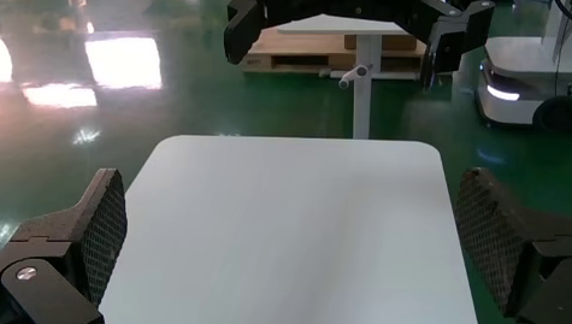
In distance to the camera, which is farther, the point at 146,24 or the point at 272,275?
the point at 146,24

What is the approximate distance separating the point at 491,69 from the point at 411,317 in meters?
1.671

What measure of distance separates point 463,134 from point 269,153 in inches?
50.21

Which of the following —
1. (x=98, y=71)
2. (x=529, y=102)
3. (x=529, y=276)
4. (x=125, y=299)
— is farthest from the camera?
(x=98, y=71)

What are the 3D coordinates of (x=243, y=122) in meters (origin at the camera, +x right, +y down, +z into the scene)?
(-0.190, -0.176, 2.316)

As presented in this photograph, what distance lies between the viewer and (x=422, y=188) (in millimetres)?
915

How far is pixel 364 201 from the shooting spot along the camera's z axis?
869 mm

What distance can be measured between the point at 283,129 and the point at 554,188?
103.5 centimetres

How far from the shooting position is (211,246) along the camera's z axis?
0.752 meters

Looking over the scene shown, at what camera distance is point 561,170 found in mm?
1833

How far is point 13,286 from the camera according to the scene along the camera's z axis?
0.100 meters

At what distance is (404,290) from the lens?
710 millimetres

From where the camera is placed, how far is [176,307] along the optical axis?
25.73 inches

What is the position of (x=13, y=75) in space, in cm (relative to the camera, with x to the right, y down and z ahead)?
(-148.3, -47.2, 274.1)

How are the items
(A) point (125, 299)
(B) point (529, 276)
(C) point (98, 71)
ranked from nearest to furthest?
(B) point (529, 276)
(A) point (125, 299)
(C) point (98, 71)

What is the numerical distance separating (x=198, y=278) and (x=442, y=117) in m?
1.660

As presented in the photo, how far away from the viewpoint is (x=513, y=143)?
1981 millimetres

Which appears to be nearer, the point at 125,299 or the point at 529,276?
the point at 529,276

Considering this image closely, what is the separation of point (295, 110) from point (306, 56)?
0.393 meters

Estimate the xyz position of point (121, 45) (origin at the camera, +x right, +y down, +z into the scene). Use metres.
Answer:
(-0.998, -0.705, 3.090)

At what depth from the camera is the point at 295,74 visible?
2.722 metres

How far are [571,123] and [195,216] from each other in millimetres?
1748

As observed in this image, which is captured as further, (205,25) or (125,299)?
(205,25)
